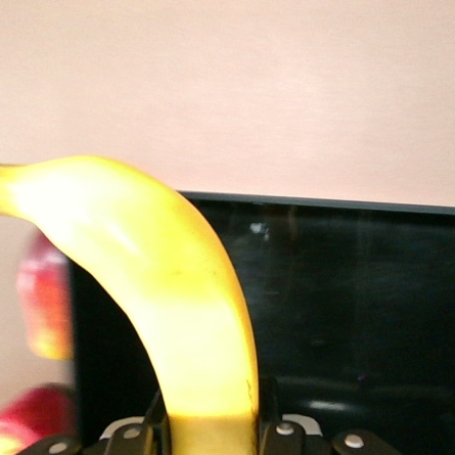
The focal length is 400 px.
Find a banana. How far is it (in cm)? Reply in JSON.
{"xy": [124, 225], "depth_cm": 11.2}
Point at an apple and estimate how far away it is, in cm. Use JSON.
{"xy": [42, 275], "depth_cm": 29.3}
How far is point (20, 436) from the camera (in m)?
0.318
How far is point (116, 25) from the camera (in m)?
0.301
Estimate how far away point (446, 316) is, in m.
0.304
